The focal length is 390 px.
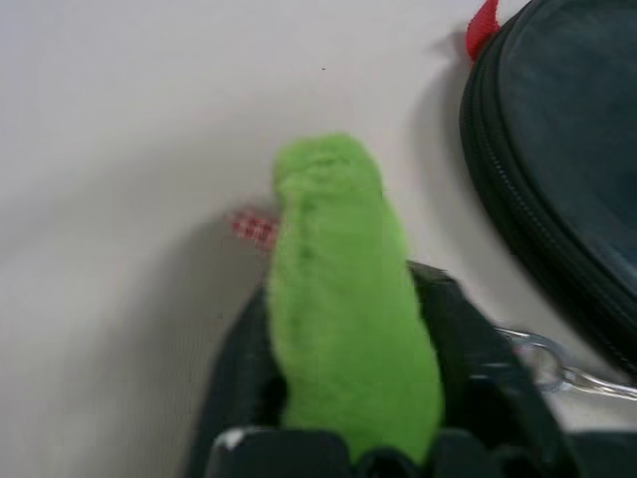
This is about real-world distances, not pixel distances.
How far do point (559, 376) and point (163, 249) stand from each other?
0.354ft

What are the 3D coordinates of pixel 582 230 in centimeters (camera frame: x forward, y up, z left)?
(10.3, 0.3, -7.0)

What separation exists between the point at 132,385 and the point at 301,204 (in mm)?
59

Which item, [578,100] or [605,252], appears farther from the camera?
[578,100]

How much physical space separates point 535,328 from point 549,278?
1.5 centimetres

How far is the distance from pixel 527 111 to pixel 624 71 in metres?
0.053

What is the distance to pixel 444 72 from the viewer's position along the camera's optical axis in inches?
6.02

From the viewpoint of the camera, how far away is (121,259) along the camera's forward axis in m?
0.105

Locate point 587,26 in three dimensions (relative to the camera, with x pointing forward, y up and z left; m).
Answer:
(0.147, 0.082, -0.103)

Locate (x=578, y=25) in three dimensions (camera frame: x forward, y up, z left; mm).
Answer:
(146, 82, -99)

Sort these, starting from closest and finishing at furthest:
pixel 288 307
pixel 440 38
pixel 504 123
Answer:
pixel 288 307
pixel 504 123
pixel 440 38

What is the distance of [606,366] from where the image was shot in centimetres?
10.0

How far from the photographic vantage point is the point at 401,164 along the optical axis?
0.129 metres

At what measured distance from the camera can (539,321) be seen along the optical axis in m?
0.105

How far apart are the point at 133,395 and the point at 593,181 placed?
13.7 cm

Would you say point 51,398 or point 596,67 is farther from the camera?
point 596,67

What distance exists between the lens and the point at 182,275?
102 millimetres

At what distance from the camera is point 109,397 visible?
0.292 ft

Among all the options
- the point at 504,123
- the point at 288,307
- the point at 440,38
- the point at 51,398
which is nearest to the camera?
the point at 288,307

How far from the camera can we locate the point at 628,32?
5.88 inches

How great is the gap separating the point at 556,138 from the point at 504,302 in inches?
2.19

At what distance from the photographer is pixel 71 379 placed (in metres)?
0.091

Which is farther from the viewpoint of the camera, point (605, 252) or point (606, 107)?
point (606, 107)
